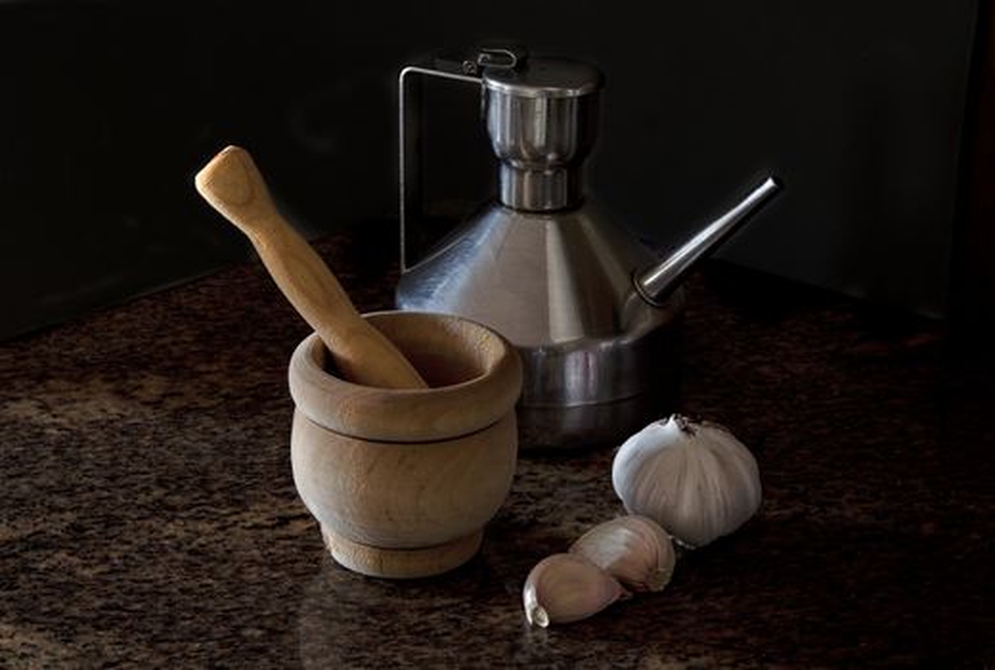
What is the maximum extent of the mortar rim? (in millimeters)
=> 91 mm.
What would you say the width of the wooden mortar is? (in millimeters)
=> 95 mm.
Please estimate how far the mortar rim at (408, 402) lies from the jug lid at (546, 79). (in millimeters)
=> 213 mm.
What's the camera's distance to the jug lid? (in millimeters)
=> 1187 mm.
